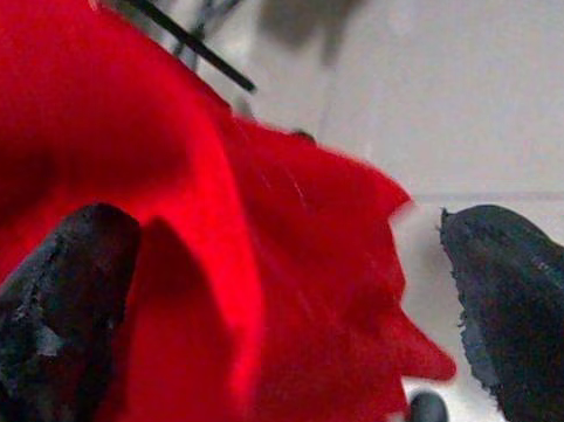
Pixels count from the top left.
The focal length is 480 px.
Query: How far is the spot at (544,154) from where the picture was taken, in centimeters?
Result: 74.3 cm.
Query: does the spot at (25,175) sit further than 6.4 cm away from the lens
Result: Yes.
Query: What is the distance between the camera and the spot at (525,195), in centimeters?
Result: 74.3 cm.
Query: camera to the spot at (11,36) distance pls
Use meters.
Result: 0.095 m.
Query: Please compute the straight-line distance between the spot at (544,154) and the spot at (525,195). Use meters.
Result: 0.071 m.
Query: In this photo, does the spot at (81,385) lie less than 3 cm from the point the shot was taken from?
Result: No.
